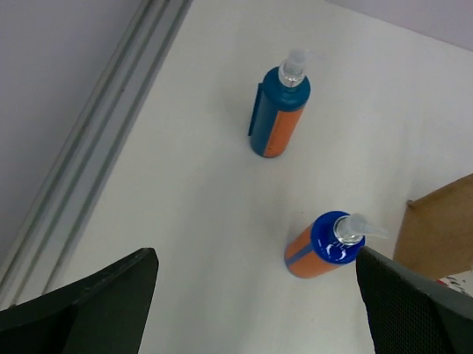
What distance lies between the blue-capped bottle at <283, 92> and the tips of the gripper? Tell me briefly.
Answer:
Around 27.3 cm, I'd say.
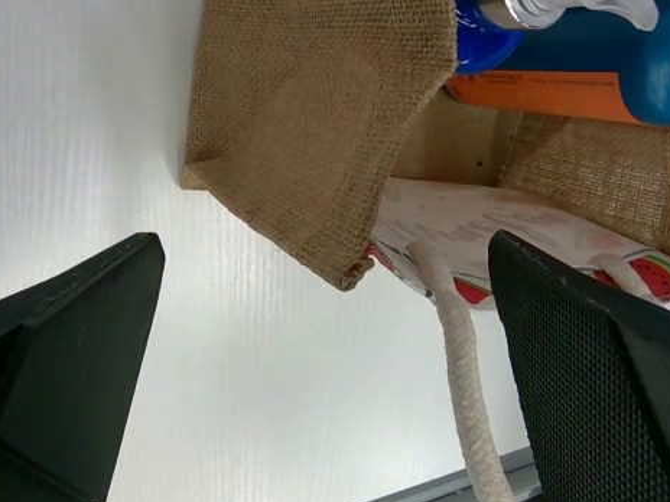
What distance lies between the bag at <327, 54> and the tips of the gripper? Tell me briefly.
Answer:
Around 9.1 cm, I'd say.
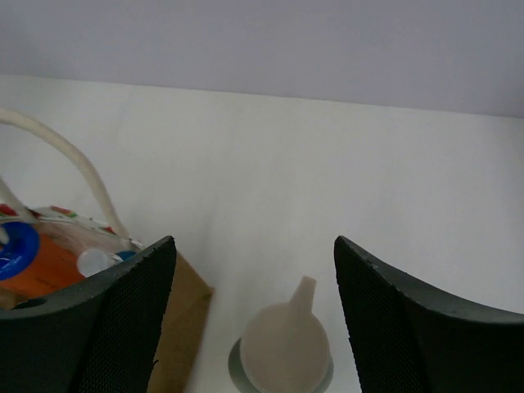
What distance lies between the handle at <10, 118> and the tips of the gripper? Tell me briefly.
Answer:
Around 18.3 cm, I'd say.
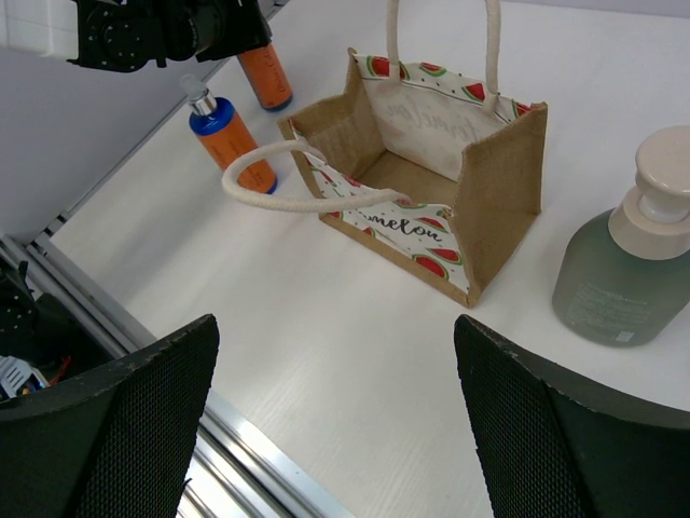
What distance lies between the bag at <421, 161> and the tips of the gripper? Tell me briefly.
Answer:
Around 39.7 cm, I'd say.
